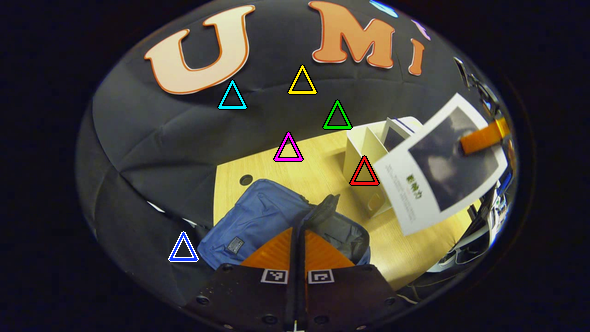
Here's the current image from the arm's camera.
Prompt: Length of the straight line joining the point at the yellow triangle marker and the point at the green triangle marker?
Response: 24.2 cm.

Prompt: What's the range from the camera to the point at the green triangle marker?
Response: 54.6 cm.

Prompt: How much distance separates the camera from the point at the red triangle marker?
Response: 35.6 cm.

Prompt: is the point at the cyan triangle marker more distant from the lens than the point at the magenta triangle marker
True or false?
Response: False.

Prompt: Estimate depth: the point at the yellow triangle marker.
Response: 36.1 cm.

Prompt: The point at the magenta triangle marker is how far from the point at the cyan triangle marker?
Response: 35.2 cm.

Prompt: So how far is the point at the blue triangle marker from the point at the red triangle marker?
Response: 79.3 cm.

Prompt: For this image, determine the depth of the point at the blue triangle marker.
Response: 42.9 cm.

